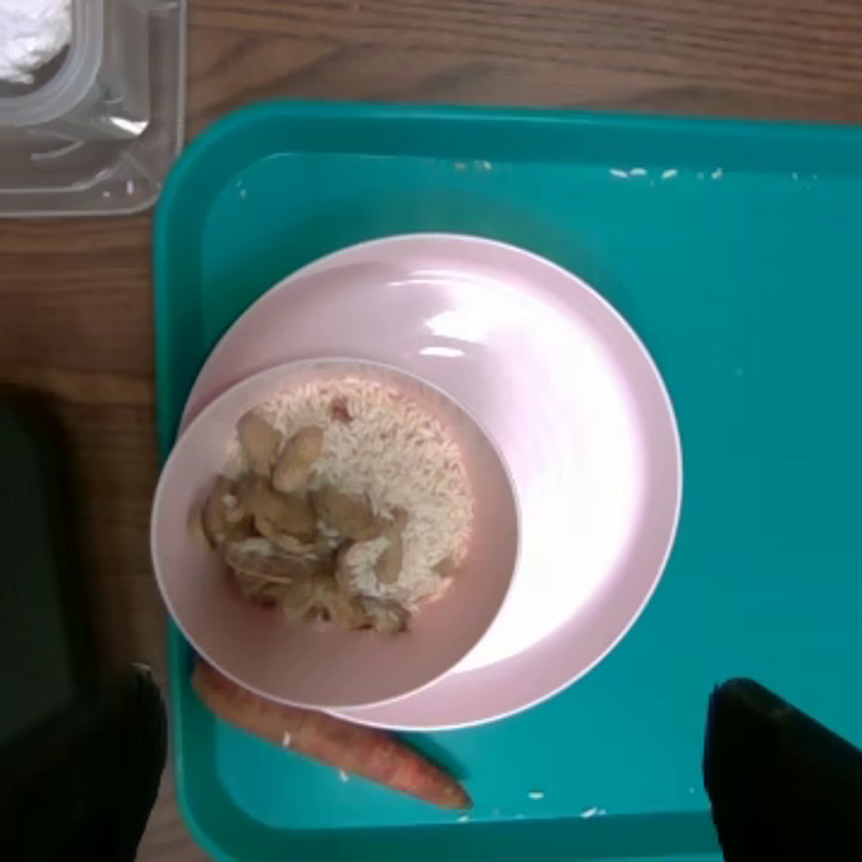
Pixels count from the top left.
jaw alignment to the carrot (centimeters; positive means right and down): -3.4, 16.5
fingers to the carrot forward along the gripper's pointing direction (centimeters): 14.2
